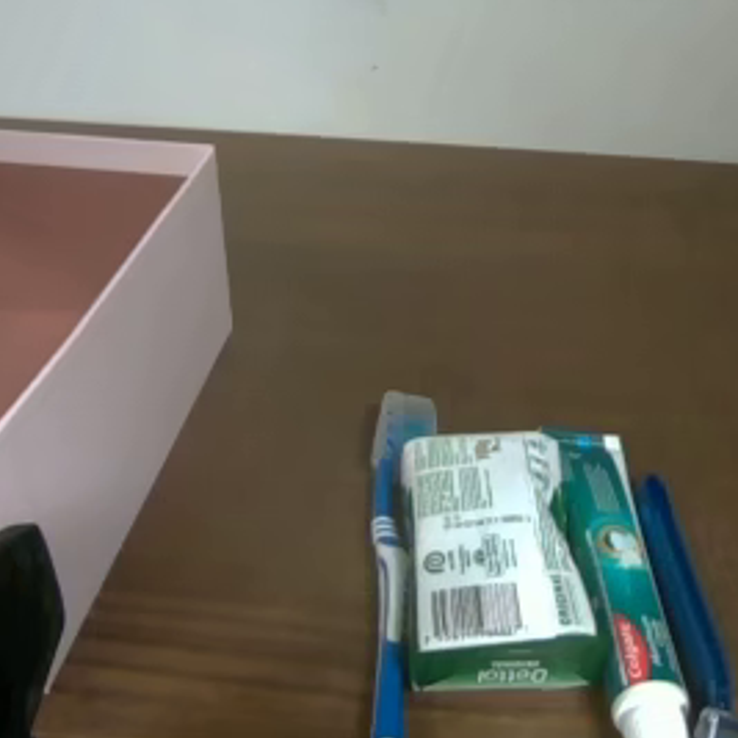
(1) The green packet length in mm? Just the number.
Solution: 83
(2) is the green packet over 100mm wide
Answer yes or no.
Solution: no
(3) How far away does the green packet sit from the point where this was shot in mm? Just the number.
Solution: 251
